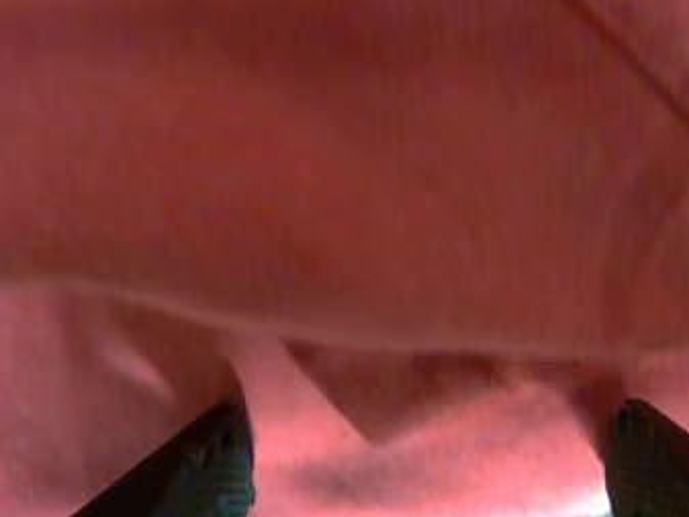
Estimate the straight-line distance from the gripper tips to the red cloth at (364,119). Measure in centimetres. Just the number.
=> 4.6
